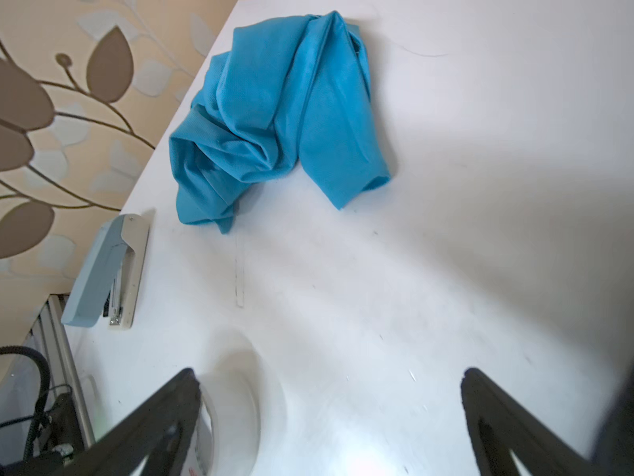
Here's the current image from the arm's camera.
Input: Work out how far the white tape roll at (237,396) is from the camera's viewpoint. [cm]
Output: 24 cm
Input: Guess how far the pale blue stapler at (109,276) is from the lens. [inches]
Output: 15 in
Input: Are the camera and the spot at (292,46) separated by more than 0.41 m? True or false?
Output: False
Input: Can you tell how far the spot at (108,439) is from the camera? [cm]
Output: 6 cm
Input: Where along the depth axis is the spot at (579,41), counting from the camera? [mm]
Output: 182 mm
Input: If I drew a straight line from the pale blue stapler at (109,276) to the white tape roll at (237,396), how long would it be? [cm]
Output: 27 cm
